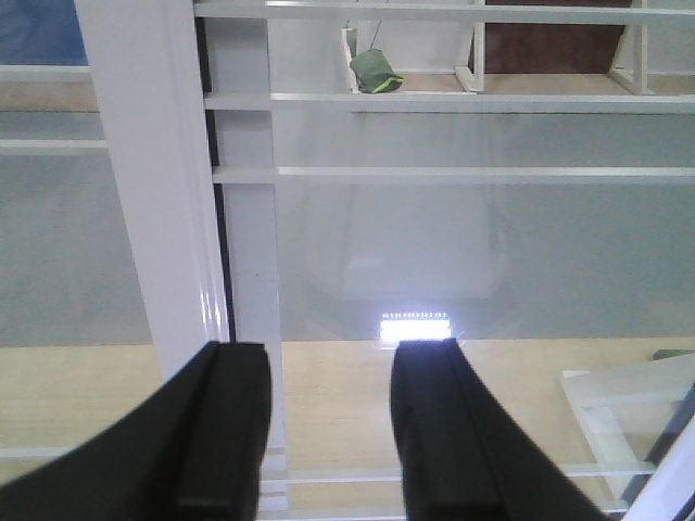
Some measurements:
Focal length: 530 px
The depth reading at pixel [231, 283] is fifty-three centimetres.
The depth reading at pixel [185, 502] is seven centimetres.
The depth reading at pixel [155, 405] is nine centimetres.
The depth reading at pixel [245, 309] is fifty-five centimetres.
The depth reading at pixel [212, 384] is nine centimetres.
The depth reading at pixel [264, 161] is forty-six centimetres.
